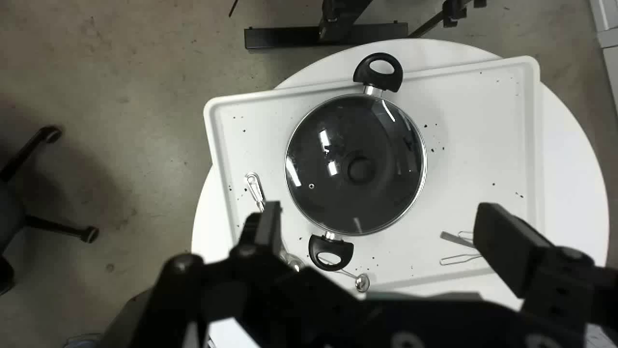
3D distance between pixel (485, 225) and pixel (416, 44) (m): 0.63
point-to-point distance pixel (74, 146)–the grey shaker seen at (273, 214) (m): no grey shaker in view
the loop handle seen at (333, 246) camera range (m): 0.66
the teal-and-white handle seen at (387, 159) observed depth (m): teal-and-white handle not found
